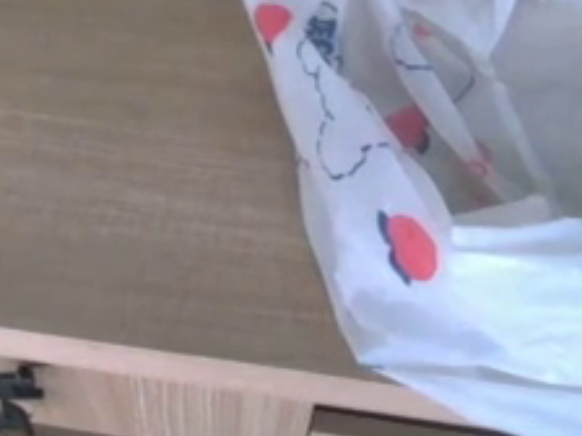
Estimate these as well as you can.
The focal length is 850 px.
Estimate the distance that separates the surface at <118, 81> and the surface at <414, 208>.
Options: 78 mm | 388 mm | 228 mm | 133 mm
228 mm
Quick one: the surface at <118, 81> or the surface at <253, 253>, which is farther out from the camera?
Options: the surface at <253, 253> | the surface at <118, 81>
the surface at <118, 81>
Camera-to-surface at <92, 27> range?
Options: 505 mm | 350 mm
505 mm
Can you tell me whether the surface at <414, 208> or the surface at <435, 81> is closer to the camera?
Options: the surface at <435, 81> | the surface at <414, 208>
the surface at <414, 208>
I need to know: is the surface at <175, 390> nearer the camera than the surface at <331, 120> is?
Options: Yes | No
No
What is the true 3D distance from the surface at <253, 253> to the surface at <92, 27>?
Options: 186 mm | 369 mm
186 mm
